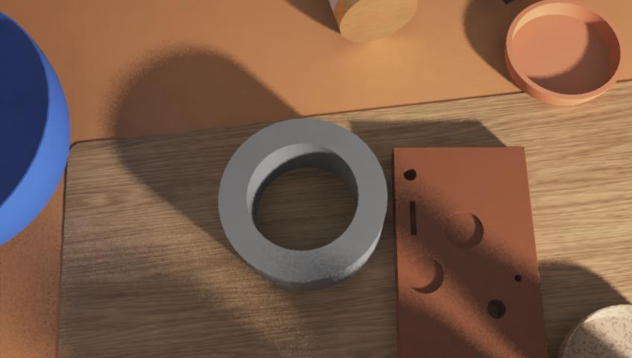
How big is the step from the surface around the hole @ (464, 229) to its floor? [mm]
3 mm.
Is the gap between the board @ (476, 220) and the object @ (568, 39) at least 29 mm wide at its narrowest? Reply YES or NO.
YES.
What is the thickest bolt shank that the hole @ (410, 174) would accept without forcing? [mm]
10 mm.
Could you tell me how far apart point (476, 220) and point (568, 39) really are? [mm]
179 mm.
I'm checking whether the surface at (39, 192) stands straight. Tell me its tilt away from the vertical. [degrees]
9°.
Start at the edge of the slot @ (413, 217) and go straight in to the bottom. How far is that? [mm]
7 mm.
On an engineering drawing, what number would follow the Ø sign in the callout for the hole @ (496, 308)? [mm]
13 mm.
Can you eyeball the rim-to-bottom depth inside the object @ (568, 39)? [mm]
13 mm.
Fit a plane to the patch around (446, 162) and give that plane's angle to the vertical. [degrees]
90°.
